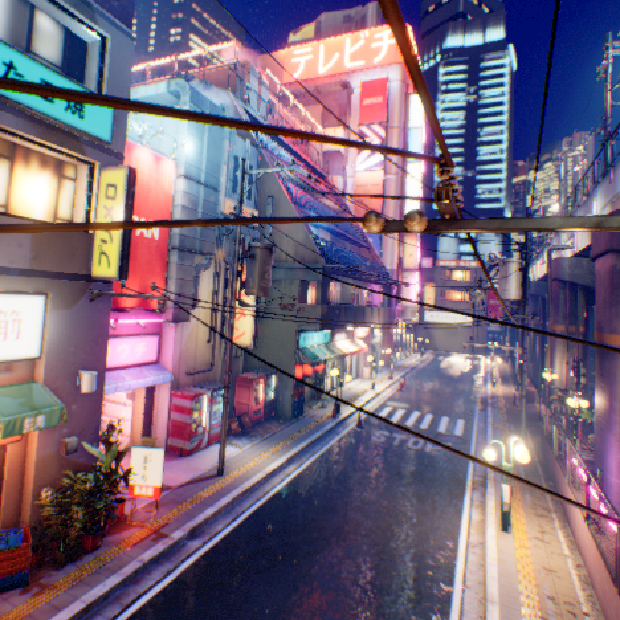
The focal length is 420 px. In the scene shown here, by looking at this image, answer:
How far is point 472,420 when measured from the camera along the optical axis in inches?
949

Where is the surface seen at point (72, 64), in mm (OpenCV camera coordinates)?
(-5461, -5642, 8753)

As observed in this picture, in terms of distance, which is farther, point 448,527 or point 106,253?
point 448,527

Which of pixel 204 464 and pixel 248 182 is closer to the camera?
pixel 204 464

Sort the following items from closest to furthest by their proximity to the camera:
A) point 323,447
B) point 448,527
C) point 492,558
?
point 492,558 → point 448,527 → point 323,447

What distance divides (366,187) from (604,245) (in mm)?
26438

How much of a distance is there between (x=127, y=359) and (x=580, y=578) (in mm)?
12680

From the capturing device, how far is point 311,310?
2014 cm

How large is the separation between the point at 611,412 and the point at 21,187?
18562mm

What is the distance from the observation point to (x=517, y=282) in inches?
691

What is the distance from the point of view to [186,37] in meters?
63.2

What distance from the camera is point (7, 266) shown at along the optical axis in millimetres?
7342

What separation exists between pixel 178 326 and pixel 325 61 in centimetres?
3868

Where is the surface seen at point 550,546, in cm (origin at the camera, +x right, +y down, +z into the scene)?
(573, 564, 1151)

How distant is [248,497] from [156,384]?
5148 mm

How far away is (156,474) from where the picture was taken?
1049cm

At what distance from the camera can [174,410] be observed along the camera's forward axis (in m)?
14.8

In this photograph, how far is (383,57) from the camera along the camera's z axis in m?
40.2

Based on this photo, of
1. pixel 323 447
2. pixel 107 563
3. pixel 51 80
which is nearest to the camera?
pixel 51 80

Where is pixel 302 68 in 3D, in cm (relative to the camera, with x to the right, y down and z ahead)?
(-87, -2588, 4314)

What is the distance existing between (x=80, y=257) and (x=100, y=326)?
169 centimetres

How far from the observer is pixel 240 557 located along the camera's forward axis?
9.86 m

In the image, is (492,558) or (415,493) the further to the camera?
(415,493)
